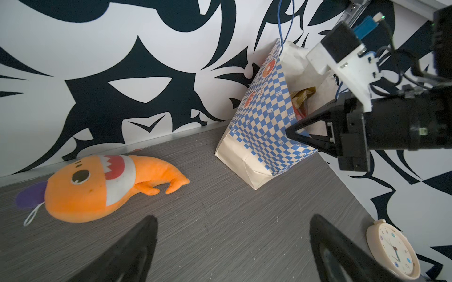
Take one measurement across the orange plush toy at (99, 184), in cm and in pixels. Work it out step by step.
True size ≈ 10.0 cm
Endpoints: (89, 156), (110, 213)
Apparent size = √((110 - 89)² + (213 - 156)²) = 61 px
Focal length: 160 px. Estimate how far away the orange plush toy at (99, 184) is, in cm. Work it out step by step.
Depth = focal length × true size / apparent size = 160 × 10.0 / 61 = 26.2 cm
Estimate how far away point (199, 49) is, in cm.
34.7
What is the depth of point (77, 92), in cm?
28.0
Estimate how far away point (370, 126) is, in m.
0.169
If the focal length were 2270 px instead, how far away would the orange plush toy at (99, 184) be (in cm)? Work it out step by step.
Depth = focal length × true size / apparent size = 2270 × 10.0 / 61 = 372.1 cm
